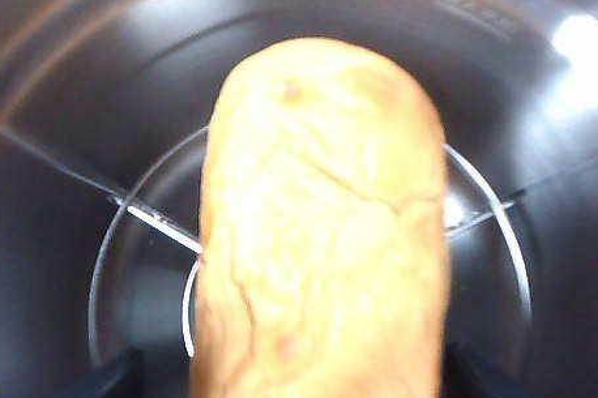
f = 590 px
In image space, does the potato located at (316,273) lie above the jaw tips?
yes
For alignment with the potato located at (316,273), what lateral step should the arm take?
3 mm to the right
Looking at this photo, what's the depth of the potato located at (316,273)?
99 mm
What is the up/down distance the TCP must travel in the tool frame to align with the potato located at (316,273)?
29 mm up
